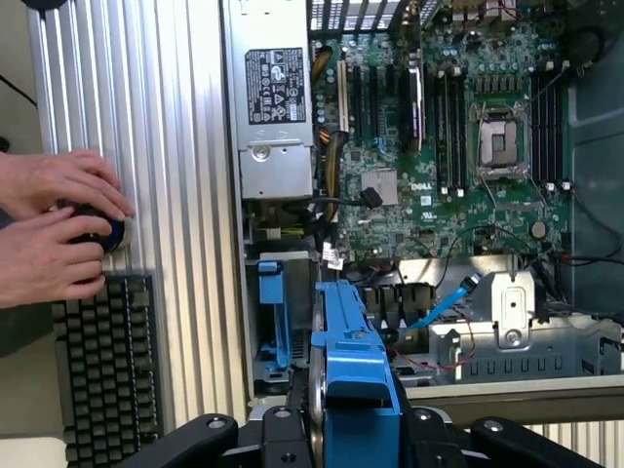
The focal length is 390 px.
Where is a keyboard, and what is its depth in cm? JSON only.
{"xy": [102, 361], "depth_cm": 49.1}
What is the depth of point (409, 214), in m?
0.493
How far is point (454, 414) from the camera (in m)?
0.356
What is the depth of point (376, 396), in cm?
10.0
